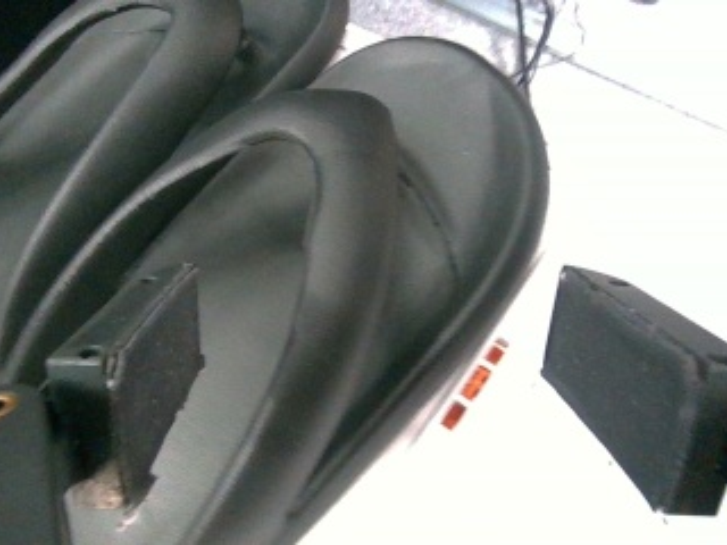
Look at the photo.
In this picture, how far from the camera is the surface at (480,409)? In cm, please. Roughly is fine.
33 cm

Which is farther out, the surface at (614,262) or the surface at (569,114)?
the surface at (569,114)

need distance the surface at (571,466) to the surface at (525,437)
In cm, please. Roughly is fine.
3 cm

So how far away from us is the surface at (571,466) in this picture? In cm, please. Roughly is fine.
31 cm

